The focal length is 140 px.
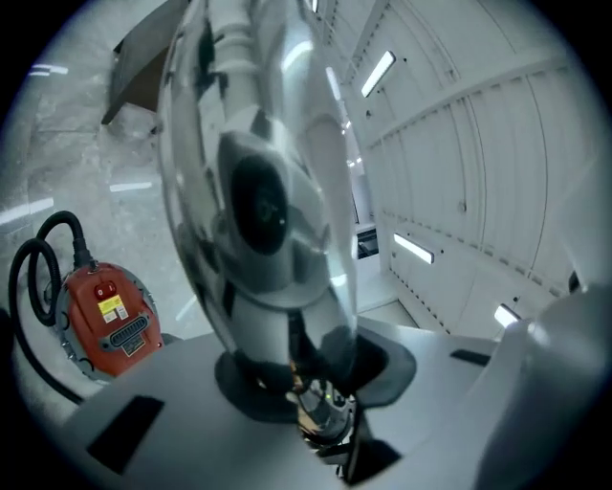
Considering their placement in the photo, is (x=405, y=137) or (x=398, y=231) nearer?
(x=405, y=137)

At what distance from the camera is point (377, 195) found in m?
3.663

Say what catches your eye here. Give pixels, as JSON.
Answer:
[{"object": "black hose", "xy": [56, 220]}]

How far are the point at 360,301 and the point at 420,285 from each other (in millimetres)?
1607

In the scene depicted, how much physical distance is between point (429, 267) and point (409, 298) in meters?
1.251

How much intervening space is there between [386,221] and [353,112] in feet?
10.294

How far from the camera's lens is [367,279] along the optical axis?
443.3 cm

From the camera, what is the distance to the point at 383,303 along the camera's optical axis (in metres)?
3.548

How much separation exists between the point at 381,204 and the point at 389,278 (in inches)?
89.84

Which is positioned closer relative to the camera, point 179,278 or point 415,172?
point 179,278

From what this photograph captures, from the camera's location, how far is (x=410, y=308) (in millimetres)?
2925

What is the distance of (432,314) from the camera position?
247.9cm

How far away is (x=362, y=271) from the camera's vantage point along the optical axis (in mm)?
4881

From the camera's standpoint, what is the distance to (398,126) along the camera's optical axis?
6.151ft

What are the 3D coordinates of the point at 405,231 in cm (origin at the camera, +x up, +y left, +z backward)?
(30.2, -223.8, -295.8)

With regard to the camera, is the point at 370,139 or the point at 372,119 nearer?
the point at 372,119

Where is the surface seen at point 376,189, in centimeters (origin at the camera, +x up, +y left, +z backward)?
(148.2, -184.5, -360.1)

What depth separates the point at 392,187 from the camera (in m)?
2.936
